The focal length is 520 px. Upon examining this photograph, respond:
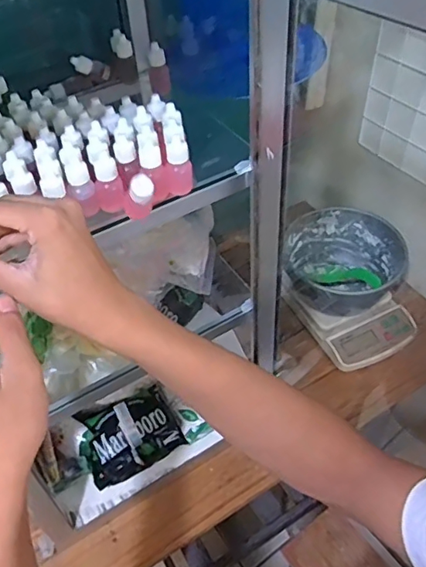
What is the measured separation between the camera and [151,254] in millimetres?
647

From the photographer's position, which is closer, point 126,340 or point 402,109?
point 126,340

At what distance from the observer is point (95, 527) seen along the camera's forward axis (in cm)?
70.8

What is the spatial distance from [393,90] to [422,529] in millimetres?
659

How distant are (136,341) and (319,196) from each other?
0.796 metres

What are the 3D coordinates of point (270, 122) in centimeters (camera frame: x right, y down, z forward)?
(4.5, -12.8, 40.4)

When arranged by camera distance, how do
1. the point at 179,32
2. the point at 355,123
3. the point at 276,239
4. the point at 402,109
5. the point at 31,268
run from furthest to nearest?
the point at 355,123, the point at 402,109, the point at 179,32, the point at 276,239, the point at 31,268

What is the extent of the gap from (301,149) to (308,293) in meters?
0.344

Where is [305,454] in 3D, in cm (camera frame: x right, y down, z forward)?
(7.3, 13.5, 42.4)

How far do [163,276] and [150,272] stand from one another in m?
0.017

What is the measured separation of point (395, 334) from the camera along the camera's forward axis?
869mm

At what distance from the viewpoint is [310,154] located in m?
1.041

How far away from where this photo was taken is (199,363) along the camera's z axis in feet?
1.342

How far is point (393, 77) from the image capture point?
79.2 cm

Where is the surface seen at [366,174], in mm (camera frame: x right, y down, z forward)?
(283, -203, 956)

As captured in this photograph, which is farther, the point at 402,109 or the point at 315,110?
the point at 315,110

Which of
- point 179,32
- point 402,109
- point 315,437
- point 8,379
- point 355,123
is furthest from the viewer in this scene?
point 355,123

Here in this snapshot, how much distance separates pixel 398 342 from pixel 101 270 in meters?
0.626

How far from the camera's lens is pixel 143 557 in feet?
2.330

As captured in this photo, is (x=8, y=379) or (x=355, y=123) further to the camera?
(x=355, y=123)

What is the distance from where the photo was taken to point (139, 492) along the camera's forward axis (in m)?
0.735

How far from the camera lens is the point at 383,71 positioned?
0.801 m

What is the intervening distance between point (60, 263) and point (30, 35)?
419 mm
